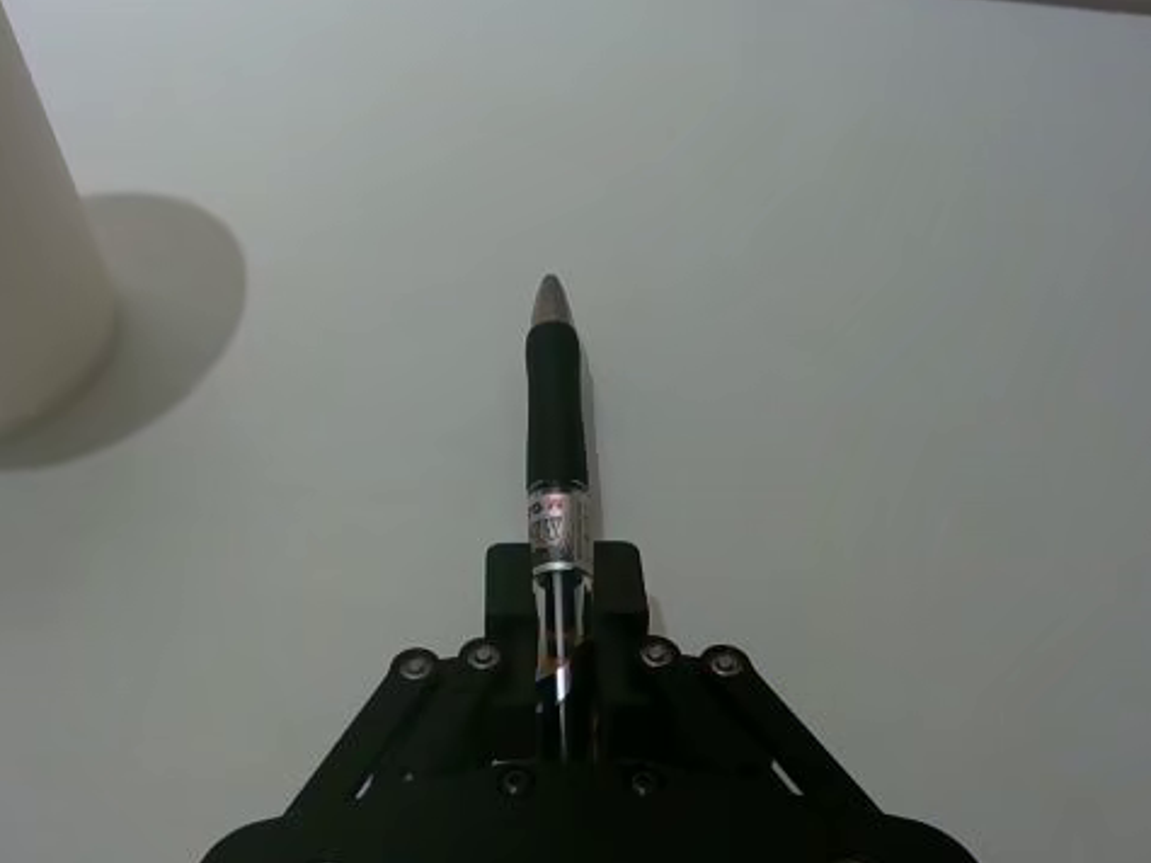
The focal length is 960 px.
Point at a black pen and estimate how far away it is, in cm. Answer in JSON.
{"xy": [553, 352], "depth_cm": 21.0}
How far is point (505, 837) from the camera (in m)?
0.107
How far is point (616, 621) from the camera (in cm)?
15.4
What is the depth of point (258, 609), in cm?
19.4
